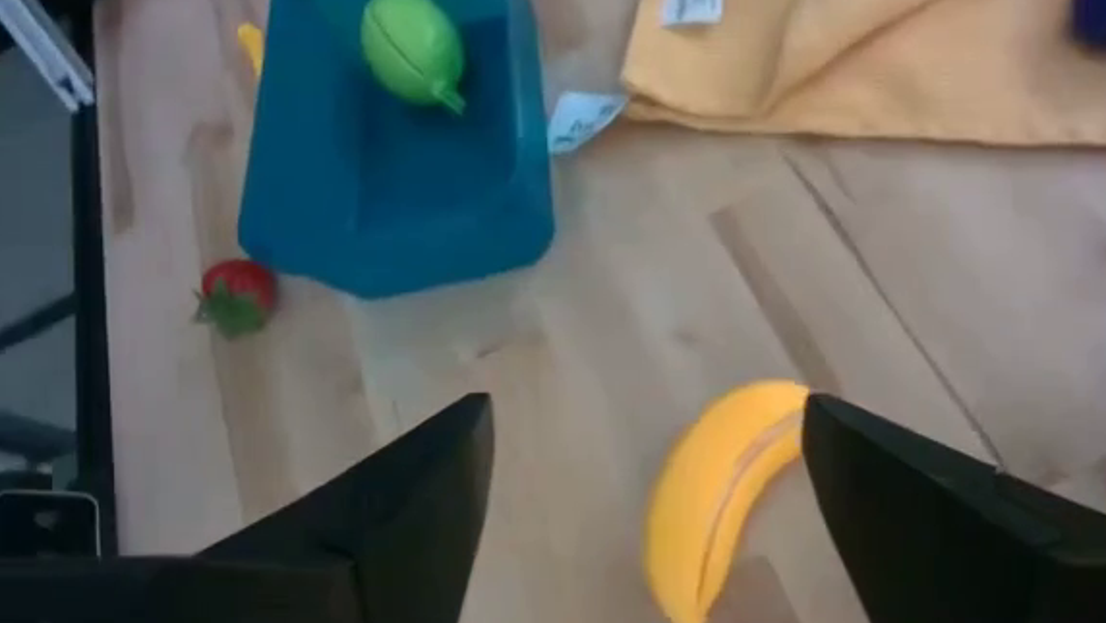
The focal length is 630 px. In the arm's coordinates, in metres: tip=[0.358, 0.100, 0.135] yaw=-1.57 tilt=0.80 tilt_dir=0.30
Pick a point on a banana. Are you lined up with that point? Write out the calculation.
Banana: at (712, 500)
Where the gripper would land if lowered straight down: (736, 494)
Gap right in the picture ≈ -0.008 m
Gap up in the picture ≈ -0.002 m
Picture right, in the arm's axes = (cos(yaw), sin(yaw)) = (cos(-1.57), sin(-1.57)) = (0.001, -1.000)
Picture up, in the arm's axes = (-sin(yaw), cos(yaw)) = (1.000, 0.001)
Move = gap right * picture right + gap up * picture up = -0.008 * (0.001, -1.000) + (-0.002) * (1.000, 0.001) = (-0.002, 0.008) m
Target = tip + move = (0.358, 0.100) + (-0.002, 0.008) = (0.356, 0.108) m
Distance to move = sqrt((-0.002)^2 + 0.008^2) = 0.008 m
Lined up (within 0.02 m)? 0.008 < 0.02, so yes
